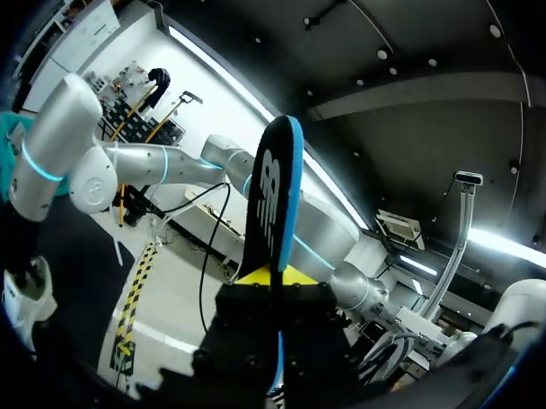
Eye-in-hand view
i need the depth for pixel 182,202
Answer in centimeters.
286 centimeters

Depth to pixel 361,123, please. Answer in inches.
102 inches

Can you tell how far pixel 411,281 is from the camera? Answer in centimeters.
428 centimeters

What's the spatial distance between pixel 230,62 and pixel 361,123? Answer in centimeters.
234 centimeters

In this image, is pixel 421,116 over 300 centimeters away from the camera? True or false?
false

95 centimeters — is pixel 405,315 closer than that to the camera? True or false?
true

